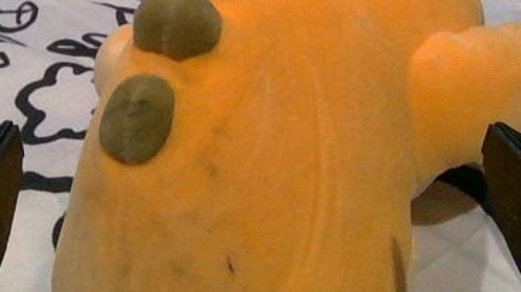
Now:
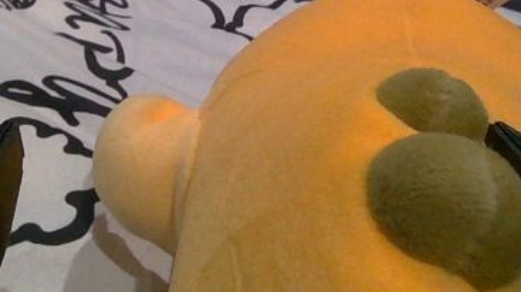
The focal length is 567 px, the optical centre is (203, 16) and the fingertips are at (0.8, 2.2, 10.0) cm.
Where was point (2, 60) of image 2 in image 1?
[53, 26]
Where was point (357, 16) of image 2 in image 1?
out of view
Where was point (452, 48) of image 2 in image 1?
out of view
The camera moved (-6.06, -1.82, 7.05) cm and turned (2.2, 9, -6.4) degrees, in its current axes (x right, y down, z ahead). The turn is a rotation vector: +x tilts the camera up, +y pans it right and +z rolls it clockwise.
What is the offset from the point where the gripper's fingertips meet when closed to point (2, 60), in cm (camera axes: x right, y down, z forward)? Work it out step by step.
Match in image 1: (53, 26)
Lens distortion: small
Corrected for the turn = (53, 26) rotated by (-2.2, -9, 6.4) degrees = (-49, 26)
Shift in x = -49 - 2 = -51 px
Pixels from centre = -49 - 203 = -252 px
Depth = (focal length × move right - pixels from centre × move ahead) / shift = (567 × (-6.06) - (-252) × 7.05) / (-51) = (-3436.02 - (-1776.6)) / (-51) = -1659.42 / (-51) = 32.5 cm
Right of the camera = (x - centre x) × depth / focal length = (2 - 203) × 32.5 / 567 = -11.5 cm
Down from the camera = (y - centre y) × depth / focal length = (60 - 16) × 32.5 / 567 = 2.5 cm
Offset = (right, down, depth) - fingertips = (-11.5, 2.5, 32.5) - (0.8, 2.2, 10.0) = (-12.3, 0.3, 22.5) cm
Is that point where the fingertips would close? no
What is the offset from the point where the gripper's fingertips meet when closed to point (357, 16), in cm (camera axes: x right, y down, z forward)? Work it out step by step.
Match in image 1: out of view, so can't triangulate
Depth ≈ 16.2 cm
Right of the camera = (x - centre x) × depth / focal length = (357 - 203) × 16.2 / 567 = 4.4 cm
Down from the camera = (y - centre y) × depth / focal length = (16 - 16) × 16.2 / 567 = 0.0 cm
Offset = (right, down, depth) - fingertips = (4.4, 0.0, 16.2) - (0.8, 2.2, 10.0) = (3.6, -2.2, 6.2) cm
Is that point where the fingertips would close? no
